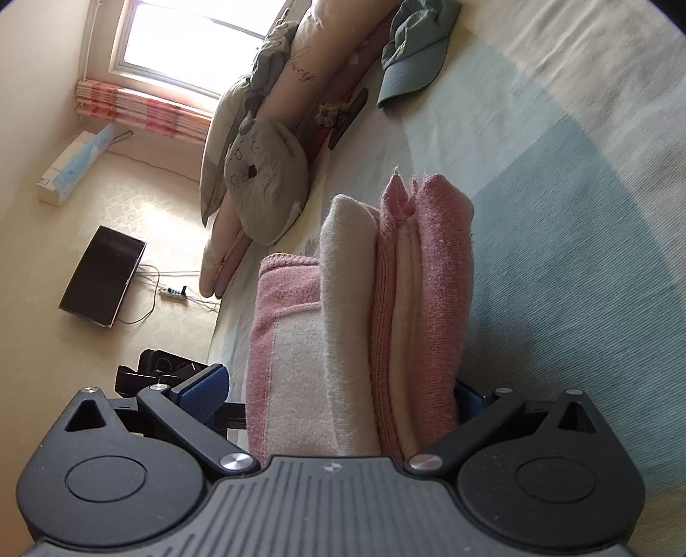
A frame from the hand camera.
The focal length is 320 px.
Query: Which sits in front relative to the camera, the spot at pixel (537,126) or the spot at pixel (201,70)?
A. the spot at pixel (201,70) B. the spot at pixel (537,126)
Result: B
Query: How far do you reckon the spot at pixel (201,70) is from the spot at pixel (537,126)?
A. 162.8 cm B. 290.1 cm C. 517.0 cm
Result: B
Query: For this image, is the spot at pixel (384,166) less than 60 cm away from the camera?
A. No B. Yes
Result: B
Query: Is the spot at pixel (531,276) farther from the camera than the spot at pixel (372,66), or is it the other way around?
A. the spot at pixel (531,276) B. the spot at pixel (372,66)
Result: B
